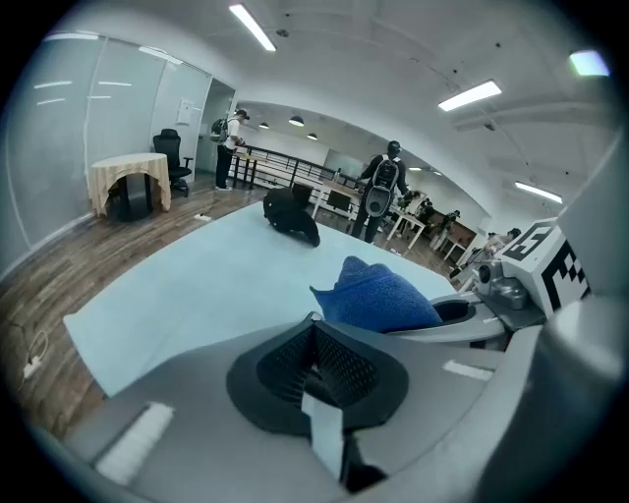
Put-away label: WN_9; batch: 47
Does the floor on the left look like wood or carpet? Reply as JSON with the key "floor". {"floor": "wood"}
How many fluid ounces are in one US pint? 16 fluid ounces
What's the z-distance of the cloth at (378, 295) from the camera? From where the picture was taken, the cloth at (378, 295) is about 0.4 ft away.
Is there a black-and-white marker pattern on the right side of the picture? Yes, there is a black-and-white marker pattern on the right.
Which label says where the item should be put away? WN_9
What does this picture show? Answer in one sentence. A fisheye view from a gripper looks over a pale-covered table with a blue fabric item and a dark object on it, in a large room with people in the background.
